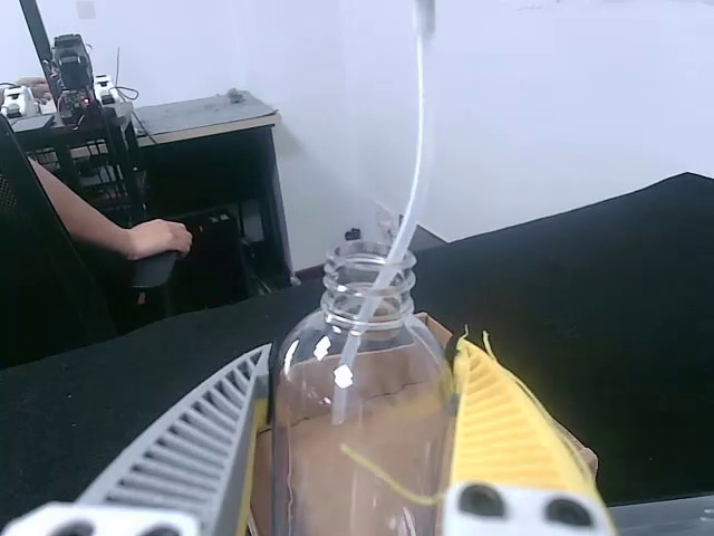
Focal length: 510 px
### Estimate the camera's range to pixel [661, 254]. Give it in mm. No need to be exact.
522

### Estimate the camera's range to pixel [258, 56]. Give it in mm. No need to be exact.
1555

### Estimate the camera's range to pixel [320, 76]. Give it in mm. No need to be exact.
1559

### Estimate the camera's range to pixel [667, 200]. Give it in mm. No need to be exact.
626

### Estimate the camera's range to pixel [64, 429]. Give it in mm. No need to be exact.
383

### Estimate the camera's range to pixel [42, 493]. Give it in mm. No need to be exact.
326

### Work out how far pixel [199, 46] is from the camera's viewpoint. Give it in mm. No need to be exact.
1594

